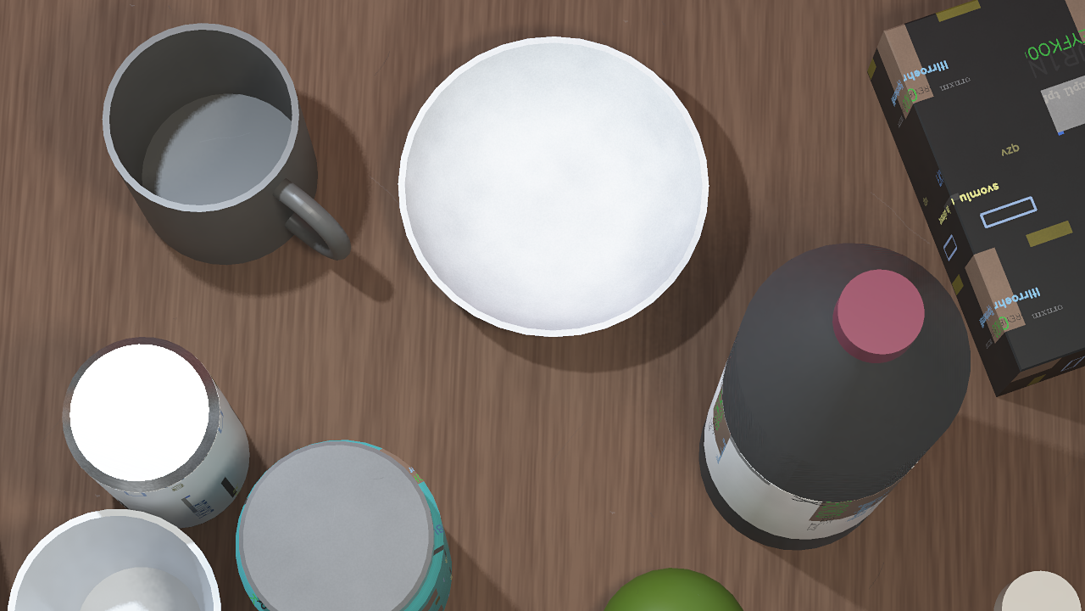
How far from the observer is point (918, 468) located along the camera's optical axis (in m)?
1.188

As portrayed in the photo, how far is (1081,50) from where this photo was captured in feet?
3.825

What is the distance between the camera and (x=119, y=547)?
1.145 meters

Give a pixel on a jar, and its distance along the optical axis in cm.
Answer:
[342, 534], 104.8 cm

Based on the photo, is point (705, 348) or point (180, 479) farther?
point (705, 348)

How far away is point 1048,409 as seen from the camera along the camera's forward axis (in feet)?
3.917

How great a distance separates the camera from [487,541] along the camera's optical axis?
1.180 metres

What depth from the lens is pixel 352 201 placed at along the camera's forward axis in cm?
121.5

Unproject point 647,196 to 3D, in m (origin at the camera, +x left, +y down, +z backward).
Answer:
(-0.049, -0.051, -1.207)

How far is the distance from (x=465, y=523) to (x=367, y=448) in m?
0.137

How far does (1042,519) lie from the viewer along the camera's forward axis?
118.3 centimetres

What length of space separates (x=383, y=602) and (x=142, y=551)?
0.158 meters

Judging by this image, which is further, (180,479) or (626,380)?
(626,380)

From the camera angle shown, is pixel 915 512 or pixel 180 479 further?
pixel 915 512

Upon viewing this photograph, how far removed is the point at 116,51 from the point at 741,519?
375 mm

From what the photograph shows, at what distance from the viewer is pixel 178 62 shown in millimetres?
1165

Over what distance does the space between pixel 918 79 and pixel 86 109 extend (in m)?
0.394

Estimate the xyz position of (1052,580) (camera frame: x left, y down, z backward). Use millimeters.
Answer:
(-230, 124, -1155)

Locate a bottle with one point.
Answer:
[831,394]
